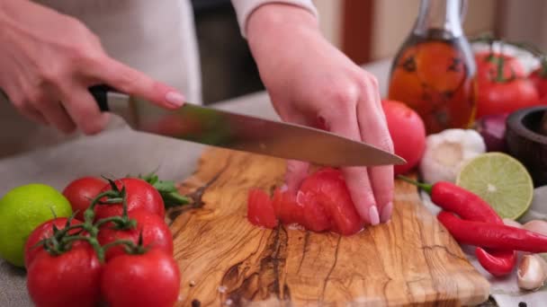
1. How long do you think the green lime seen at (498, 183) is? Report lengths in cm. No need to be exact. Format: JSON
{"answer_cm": 6}
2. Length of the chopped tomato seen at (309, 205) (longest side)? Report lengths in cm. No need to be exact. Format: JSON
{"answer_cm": 7}
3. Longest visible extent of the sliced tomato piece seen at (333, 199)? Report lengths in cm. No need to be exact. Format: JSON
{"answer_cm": 5}
